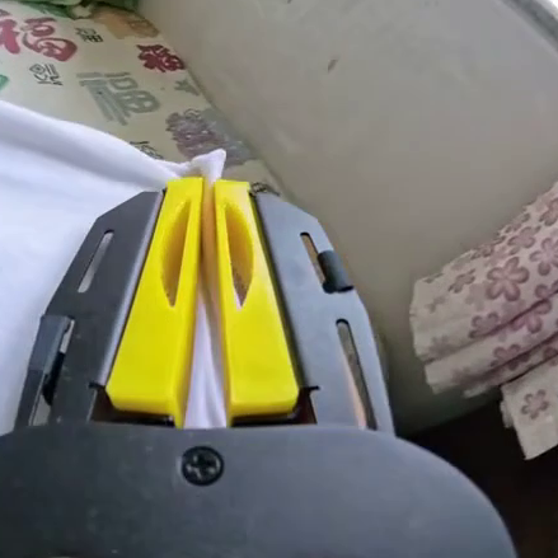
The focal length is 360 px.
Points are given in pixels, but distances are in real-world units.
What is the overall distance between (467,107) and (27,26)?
1.226m

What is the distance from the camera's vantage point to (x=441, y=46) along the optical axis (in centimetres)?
64.8

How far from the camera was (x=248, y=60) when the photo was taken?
0.940 meters

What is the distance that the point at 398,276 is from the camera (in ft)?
2.949

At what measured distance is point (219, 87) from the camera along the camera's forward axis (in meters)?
1.035

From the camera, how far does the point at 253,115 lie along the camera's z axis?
39.45 inches

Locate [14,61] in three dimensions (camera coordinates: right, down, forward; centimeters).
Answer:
(-65.5, -51.9, 62.1)

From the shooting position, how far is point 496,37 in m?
0.575

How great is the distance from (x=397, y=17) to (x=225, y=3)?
22.73 inches

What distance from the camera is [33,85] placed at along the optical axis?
2.085 ft

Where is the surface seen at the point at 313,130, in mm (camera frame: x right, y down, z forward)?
(101, -389, 910)

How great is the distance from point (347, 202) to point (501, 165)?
39.1 centimetres

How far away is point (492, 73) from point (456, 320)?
497mm

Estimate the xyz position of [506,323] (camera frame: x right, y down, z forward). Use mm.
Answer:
(376, 89, 552)

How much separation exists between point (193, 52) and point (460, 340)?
1157mm

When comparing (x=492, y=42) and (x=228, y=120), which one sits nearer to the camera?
(x=492, y=42)

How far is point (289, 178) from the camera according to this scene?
1006 millimetres

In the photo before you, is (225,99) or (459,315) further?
(225,99)

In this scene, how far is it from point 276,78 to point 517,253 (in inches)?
29.86

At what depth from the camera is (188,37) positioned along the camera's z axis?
3.399 ft
